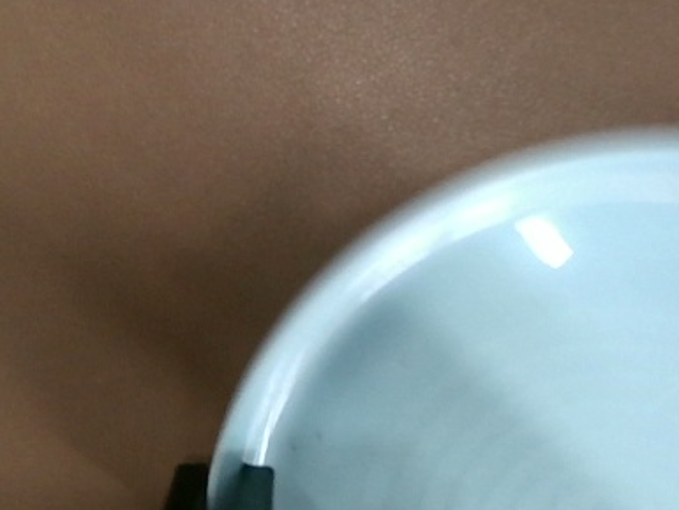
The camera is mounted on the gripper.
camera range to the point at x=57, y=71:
0.15 metres
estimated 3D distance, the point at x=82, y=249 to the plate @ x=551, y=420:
0.11 metres
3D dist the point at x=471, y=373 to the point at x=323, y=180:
0.05 metres
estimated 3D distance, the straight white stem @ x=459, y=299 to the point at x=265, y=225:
Not in frame
